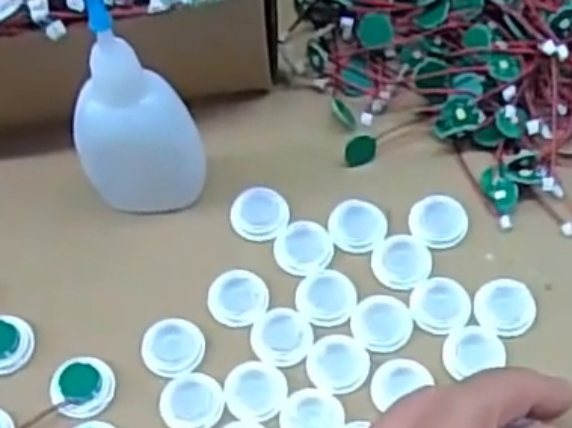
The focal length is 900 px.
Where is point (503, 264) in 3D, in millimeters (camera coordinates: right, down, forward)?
(85, 20, 349)

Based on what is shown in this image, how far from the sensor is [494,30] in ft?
1.248

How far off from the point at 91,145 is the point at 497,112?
6.28 inches

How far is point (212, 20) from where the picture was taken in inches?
13.63

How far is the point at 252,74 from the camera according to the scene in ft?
1.236

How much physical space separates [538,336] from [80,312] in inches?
6.82

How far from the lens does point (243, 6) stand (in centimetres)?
34.9

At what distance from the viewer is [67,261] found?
35.9 cm

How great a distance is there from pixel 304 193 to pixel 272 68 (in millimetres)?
55

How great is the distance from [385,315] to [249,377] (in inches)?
2.22

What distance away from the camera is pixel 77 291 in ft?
1.150

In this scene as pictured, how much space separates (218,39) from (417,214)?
0.332 feet

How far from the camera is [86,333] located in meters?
0.339

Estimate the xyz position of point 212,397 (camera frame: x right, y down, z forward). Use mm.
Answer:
(-27, 67, 323)

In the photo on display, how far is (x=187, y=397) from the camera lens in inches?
12.73

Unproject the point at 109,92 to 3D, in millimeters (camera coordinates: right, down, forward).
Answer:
(-59, -40, 314)

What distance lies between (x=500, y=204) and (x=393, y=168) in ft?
0.154

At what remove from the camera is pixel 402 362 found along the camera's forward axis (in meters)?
0.325
